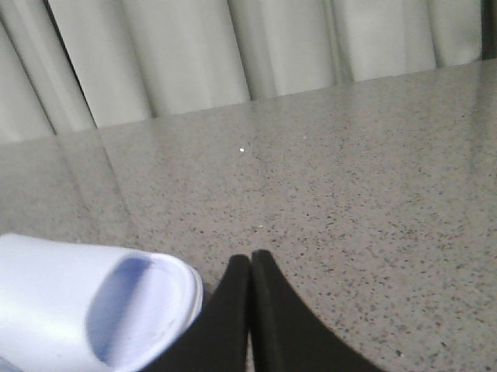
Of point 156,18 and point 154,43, point 156,18 is higher.
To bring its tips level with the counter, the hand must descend 81 mm.
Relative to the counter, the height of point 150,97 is 32 mm.
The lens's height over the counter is 160 mm.
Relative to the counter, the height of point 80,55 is 118 mm.
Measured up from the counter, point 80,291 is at 44 mm.
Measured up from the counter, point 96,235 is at 0 mm.
